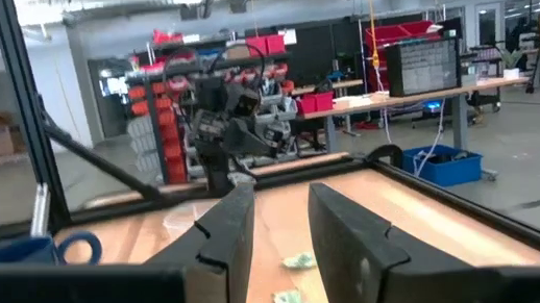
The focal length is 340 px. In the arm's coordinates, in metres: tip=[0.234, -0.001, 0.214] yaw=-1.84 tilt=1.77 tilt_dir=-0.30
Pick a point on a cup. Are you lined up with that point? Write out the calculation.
Cup: pixel (47, 252)
Spot straight below the gripper: below the picture
Gap right in the picture ≈ -0.301 m
Gap up in the picture ≈ 0.307 m
Picture right, in the arm's axes = (cos(yaw), sin(yaw)) = (cos(-1.84), sin(-1.84)) = (-0.266, -0.964)
Picture up, in the arm's axes = (-sin(yaw), cos(yaw)) = (0.964, -0.266)
Move = gap right * picture right + gap up * picture up = -0.301 * (-0.266, -0.964) + 0.307 * (0.964, -0.266) = (0.376, 0.209) m
New position = tip + move = (0.234, -0.001) + (0.376, 0.209) = (0.610, 0.208) m
Length of the move = sqrt(0.376^2 + 0.209^2) = 0.430 m
Lined up (within 0.02 m)? 0.430 >= 0.02, so no
